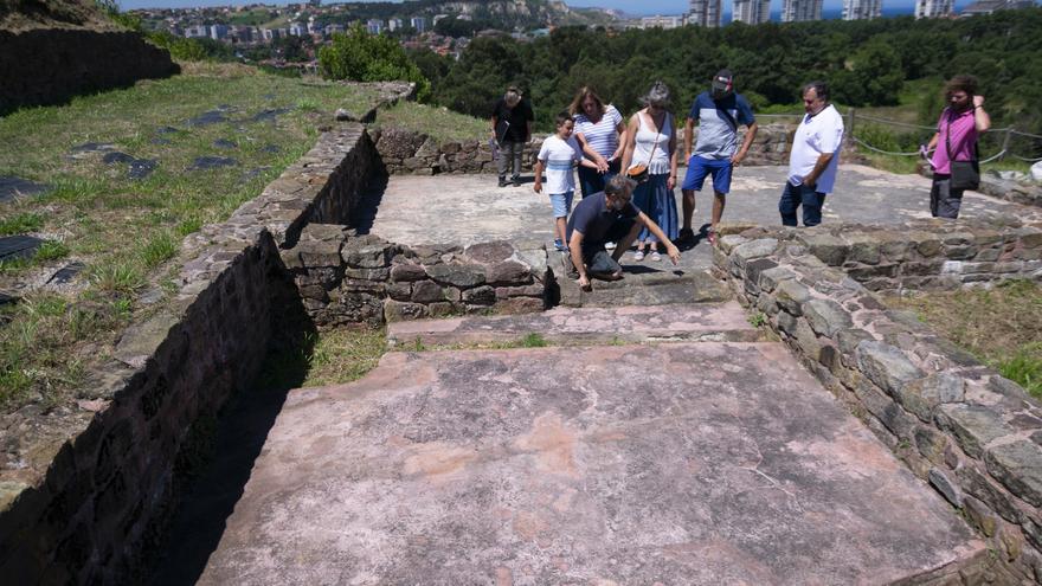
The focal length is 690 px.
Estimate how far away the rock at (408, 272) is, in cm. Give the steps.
Edge pixels: (390, 273), (426, 272)
Physical span ≈ 29.7 cm
Span in the image = √((426 - 390)² + (273 - 272)²) = 36 px
Distance from the camera = focal length × physical span / span in the image = 690 × 29.7 / 36 = 569.2 cm
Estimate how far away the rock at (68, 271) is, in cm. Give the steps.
Edge pixels: (49, 284), (81, 262)
Physical span ≈ 27.0 cm
Span in the image = √((81 - 49)² + (284 - 262)²) = 39 px
Distance from the camera = focal length × physical span / span in the image = 690 × 27.0 / 39 = 477.7 cm
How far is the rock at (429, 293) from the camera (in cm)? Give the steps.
Edge pixels: (411, 296), (444, 296)
Physical span ≈ 27.1 cm
Span in the image = 444 - 411 = 33 px
Distance from the camera = focal length × physical span / span in the image = 690 × 27.1 / 33 = 566.6 cm
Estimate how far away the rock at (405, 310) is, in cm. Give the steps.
Edge pixels: (383, 310), (426, 308)
Physical span ≈ 35.0 cm
Span in the image = √((426 - 383)² + (310 - 308)²) = 43 px
Distance from the camera = focal length × physical span / span in the image = 690 × 35.0 / 43 = 561.6 cm
